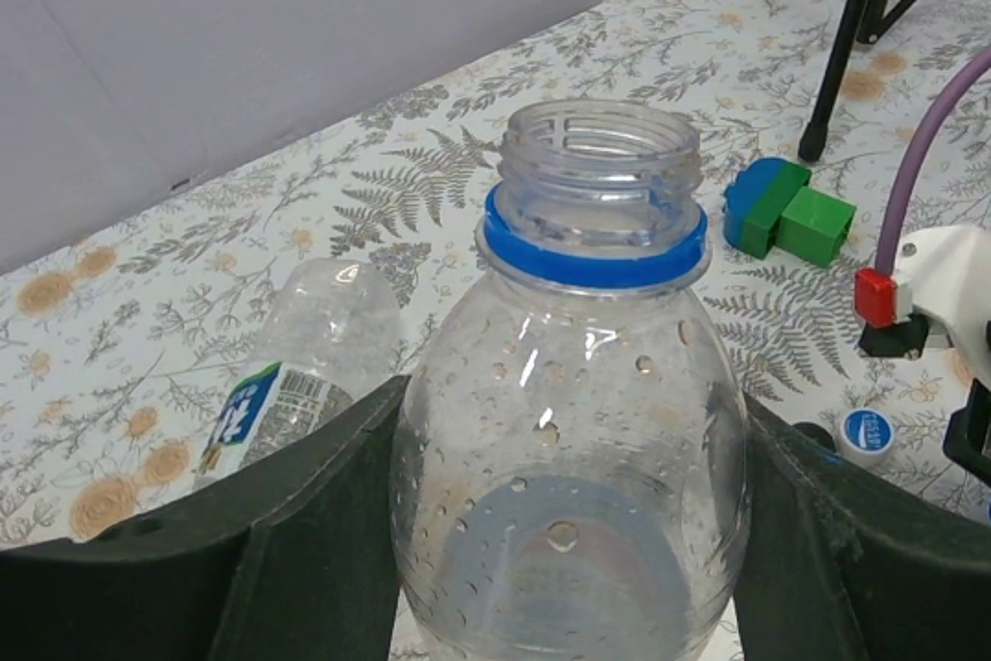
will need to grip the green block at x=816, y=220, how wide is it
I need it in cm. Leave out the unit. 4.3
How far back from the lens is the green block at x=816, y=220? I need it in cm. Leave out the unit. 46.3
